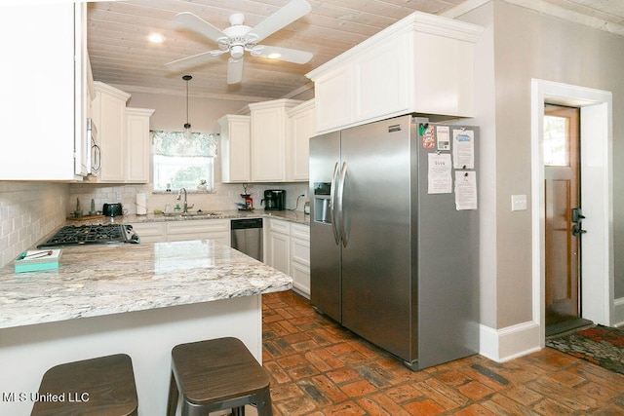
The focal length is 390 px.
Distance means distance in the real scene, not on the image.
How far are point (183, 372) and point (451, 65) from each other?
244 cm

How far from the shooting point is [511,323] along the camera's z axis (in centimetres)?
268

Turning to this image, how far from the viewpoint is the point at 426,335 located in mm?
2496

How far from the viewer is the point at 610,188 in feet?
10.4

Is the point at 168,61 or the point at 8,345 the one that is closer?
the point at 8,345

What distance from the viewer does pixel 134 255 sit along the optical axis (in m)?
1.94

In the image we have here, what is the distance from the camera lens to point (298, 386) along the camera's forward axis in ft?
7.65

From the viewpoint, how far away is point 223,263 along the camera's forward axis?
1.73 m

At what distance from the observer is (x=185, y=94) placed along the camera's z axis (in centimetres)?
523

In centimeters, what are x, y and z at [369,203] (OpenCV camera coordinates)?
(41, -4, 278)

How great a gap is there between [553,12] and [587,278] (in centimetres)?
215

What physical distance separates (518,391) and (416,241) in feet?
3.37

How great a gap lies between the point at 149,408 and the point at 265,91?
450cm

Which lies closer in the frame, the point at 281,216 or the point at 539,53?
the point at 539,53

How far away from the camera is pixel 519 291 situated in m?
2.73

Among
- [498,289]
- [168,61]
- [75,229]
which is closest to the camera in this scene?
[498,289]

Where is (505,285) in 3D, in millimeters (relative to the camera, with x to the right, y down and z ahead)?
(1335, 538, 2656)

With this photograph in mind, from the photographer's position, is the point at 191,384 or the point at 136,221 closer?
the point at 191,384

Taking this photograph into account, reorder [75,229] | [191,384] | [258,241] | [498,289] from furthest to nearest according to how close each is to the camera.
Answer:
[258,241] → [75,229] → [498,289] → [191,384]

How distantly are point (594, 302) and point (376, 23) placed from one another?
2.96m

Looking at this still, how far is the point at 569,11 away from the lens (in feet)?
9.50

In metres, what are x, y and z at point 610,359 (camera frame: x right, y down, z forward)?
(2.04, 1.03, 2.63)

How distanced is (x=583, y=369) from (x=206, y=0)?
3.54m
